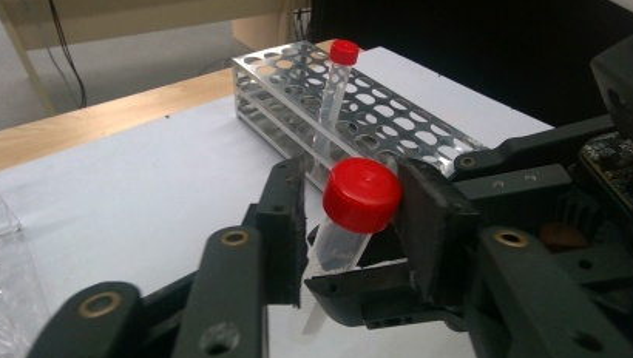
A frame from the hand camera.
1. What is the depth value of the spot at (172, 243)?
26 centimeters
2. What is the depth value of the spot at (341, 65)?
25 centimeters
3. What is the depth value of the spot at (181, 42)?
212 centimeters
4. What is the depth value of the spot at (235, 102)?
38 centimeters
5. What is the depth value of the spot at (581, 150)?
11 centimeters
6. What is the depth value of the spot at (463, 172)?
13 centimeters
